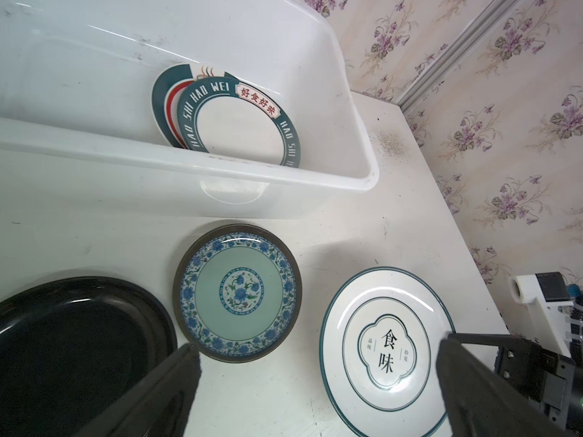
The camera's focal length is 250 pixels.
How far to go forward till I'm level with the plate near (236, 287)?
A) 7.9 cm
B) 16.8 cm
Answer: B
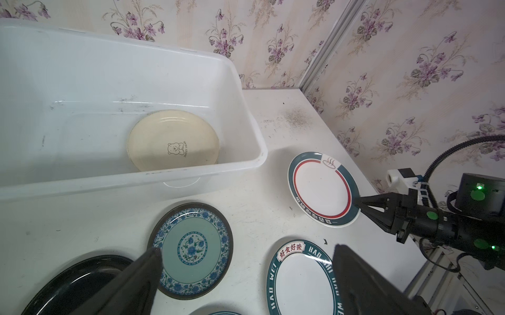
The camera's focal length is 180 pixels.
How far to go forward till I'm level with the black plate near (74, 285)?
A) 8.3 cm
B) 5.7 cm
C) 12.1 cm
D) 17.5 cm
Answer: A
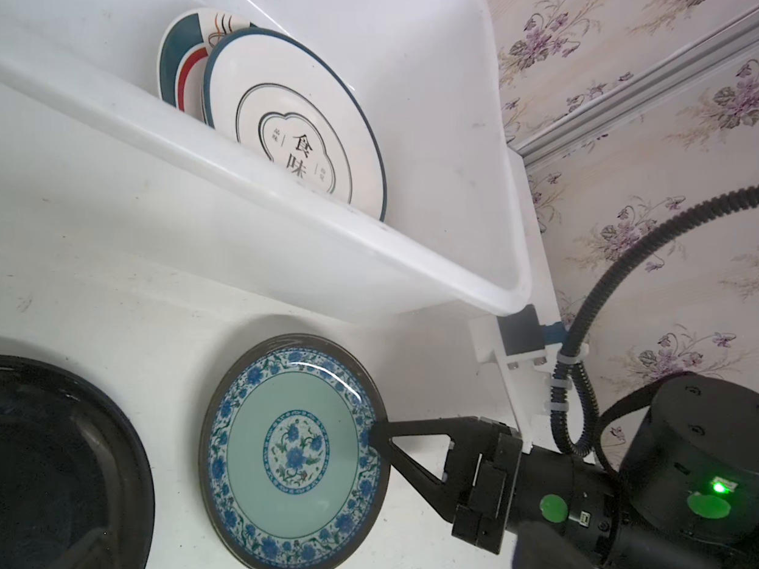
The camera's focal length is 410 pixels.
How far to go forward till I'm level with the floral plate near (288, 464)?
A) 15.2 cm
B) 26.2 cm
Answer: A
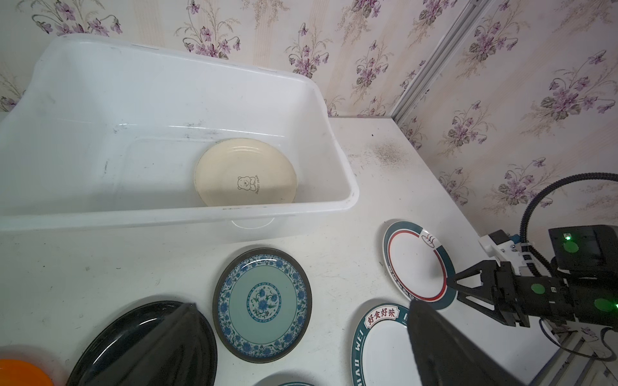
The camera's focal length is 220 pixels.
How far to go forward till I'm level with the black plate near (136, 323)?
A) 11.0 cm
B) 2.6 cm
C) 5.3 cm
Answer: A
